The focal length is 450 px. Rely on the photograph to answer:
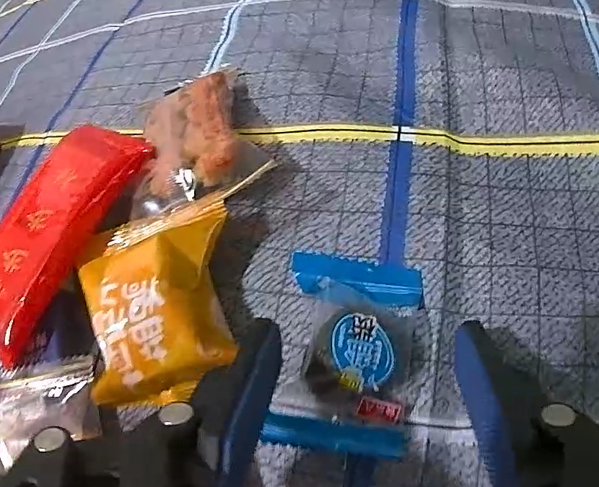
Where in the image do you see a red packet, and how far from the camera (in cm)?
(50, 239), 15.1 cm

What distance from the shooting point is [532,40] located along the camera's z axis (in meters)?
0.184

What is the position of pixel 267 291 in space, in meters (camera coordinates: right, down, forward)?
(-0.011, 0.017, 0.154)

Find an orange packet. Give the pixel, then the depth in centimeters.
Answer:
[151,319], 12.8 centimeters

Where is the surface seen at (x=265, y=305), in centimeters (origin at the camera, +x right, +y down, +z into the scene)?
(-1.2, 2.1, 15.2)

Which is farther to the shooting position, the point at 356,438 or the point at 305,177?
the point at 305,177

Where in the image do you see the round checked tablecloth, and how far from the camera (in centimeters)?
(519,59), 17.7 centimeters

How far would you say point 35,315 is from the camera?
146mm

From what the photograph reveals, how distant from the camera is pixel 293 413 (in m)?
0.132

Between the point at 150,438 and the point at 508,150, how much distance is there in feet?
0.510

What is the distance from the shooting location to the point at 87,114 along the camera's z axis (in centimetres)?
23.2

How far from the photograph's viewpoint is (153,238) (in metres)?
0.143

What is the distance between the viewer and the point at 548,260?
13.3 cm

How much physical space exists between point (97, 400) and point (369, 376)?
0.095 metres

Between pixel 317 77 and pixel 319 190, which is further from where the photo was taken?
pixel 317 77

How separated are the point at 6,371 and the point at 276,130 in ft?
0.507

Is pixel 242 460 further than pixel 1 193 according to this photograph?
No

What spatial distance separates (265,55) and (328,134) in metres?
0.071

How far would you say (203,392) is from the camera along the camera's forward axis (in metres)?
0.088

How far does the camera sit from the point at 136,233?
0.151 metres
